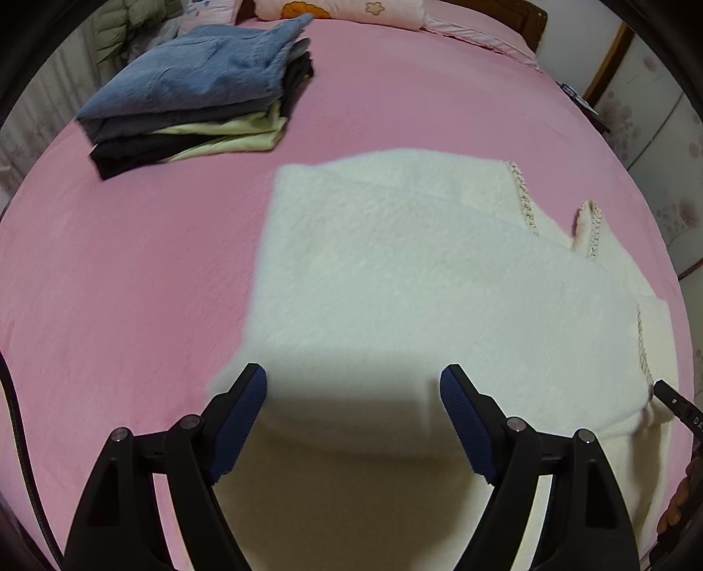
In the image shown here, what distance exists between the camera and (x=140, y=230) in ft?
0.571

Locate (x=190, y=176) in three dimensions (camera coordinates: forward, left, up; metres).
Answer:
(0.200, 0.147, 0.111)

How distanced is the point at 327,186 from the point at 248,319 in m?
0.110

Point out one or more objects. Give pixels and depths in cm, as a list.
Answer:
- pink bed [132,264]: 16.1 cm
- white fuzzy cardigan [418,272]: 16.4 cm

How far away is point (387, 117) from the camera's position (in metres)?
0.266

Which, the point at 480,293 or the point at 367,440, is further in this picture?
the point at 480,293

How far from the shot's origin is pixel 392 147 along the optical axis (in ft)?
0.783

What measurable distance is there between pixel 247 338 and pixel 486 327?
0.469ft

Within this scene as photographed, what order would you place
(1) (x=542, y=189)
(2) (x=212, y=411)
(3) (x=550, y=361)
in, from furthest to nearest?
(1) (x=542, y=189) > (3) (x=550, y=361) > (2) (x=212, y=411)

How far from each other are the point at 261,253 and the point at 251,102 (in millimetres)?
156

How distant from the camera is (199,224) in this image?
17.9 cm

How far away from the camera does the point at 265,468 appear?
0.115 m

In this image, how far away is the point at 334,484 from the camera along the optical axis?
11.4 centimetres

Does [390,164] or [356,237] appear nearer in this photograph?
[356,237]

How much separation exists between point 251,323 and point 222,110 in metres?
0.201

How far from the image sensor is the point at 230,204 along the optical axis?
18.8 cm

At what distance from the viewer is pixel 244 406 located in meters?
0.091

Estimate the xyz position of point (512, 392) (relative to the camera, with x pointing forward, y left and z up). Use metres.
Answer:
(0.140, -0.102, -0.060)
